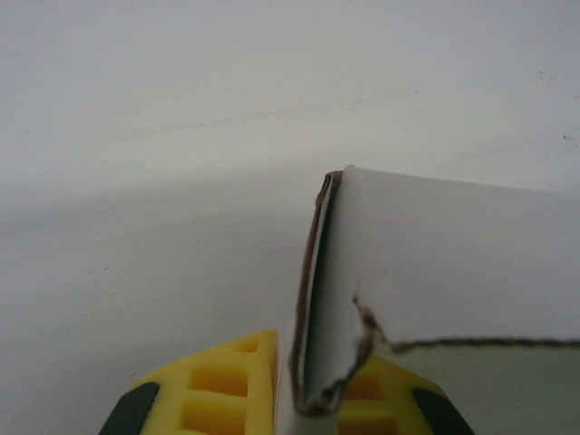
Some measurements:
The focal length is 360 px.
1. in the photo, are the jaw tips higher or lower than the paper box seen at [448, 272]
lower
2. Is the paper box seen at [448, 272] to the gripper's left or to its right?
right
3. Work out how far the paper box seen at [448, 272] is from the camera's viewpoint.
around 15.8 cm
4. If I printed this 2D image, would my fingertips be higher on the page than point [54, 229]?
no
